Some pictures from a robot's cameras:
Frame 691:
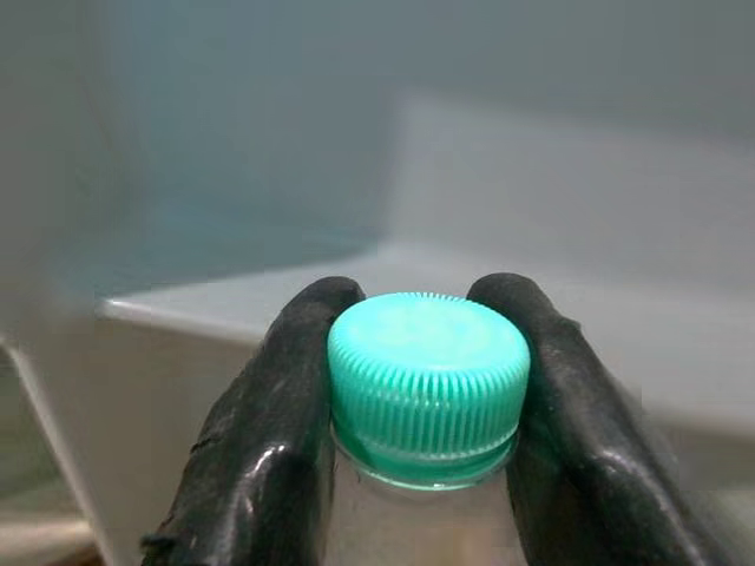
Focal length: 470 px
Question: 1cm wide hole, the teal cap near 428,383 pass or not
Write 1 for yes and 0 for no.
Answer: 0

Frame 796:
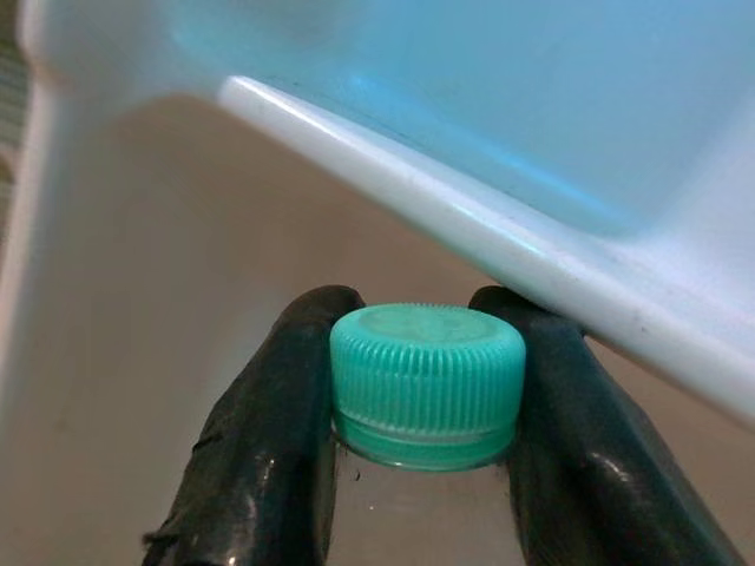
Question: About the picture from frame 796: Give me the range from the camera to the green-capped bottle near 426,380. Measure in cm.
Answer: 6.2

